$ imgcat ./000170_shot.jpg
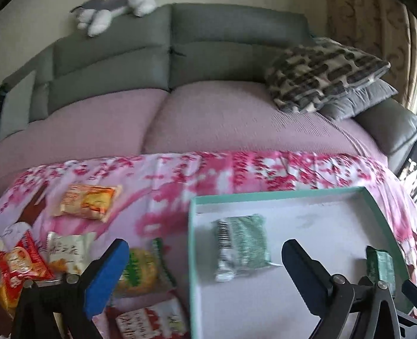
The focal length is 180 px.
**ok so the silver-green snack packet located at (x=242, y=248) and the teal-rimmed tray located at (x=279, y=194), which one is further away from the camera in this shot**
the teal-rimmed tray

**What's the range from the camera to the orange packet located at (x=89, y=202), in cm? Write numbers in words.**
twenty-one centimetres

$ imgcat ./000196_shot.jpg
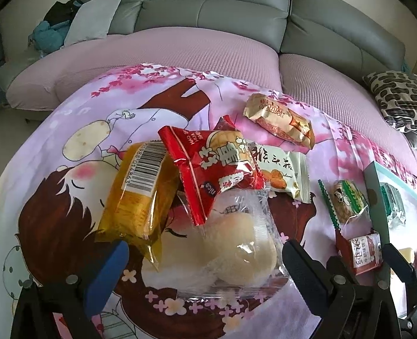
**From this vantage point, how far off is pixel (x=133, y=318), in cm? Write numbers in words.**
ten centimetres

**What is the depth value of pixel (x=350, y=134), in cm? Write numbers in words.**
twenty-eight centimetres

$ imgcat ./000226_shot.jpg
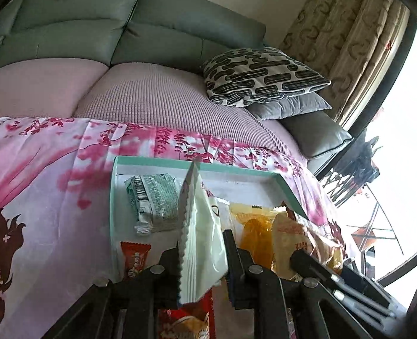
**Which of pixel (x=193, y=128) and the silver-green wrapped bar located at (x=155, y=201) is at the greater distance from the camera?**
pixel (x=193, y=128)

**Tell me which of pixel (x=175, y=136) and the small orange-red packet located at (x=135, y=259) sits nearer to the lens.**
the small orange-red packet located at (x=135, y=259)

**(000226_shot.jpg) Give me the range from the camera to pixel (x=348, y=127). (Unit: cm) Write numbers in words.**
ninety-one centimetres

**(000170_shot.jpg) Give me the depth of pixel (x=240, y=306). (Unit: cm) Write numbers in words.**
fourteen centimetres

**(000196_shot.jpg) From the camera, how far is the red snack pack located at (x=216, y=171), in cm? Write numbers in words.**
twelve centimetres

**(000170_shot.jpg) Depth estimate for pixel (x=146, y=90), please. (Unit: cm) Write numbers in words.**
seventy-six centimetres

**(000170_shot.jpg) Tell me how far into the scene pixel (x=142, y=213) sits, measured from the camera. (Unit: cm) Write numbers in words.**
twenty-three centimetres

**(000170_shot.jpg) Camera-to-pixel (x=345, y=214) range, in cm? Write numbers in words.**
twenty-two centimetres

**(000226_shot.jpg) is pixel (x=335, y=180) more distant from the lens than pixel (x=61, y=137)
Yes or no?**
yes

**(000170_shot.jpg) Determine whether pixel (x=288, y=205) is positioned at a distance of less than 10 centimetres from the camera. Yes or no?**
no

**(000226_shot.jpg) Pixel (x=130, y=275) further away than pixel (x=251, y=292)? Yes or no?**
yes

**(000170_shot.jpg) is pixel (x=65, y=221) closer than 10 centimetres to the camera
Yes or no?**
no

